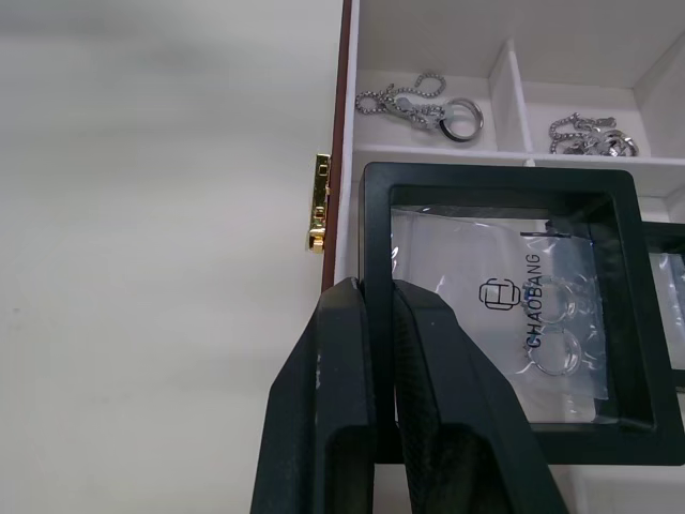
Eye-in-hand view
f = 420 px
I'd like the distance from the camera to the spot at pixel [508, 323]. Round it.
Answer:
4 inches.
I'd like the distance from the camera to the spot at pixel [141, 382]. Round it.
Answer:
7 inches.
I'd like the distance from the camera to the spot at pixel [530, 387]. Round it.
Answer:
4 inches.
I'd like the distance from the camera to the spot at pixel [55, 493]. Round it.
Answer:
6 inches.
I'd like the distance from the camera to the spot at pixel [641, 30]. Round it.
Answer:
8 inches.
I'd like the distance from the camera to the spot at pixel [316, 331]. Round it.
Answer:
3 inches.
